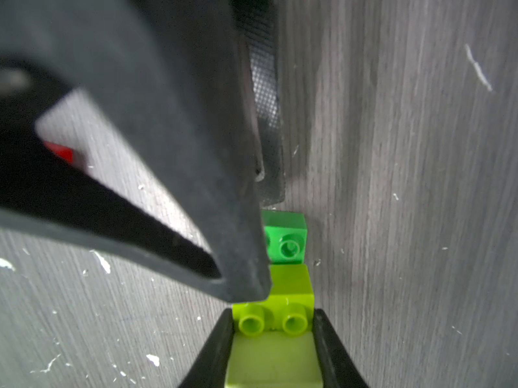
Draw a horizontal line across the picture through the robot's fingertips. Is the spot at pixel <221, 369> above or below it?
below
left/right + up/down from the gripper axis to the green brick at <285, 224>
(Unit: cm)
right: 0.1 cm / up: 3.3 cm
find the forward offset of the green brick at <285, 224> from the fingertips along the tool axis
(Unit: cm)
about 2.1 cm
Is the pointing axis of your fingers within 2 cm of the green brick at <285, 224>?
nope
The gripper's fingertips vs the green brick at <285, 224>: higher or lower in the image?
lower
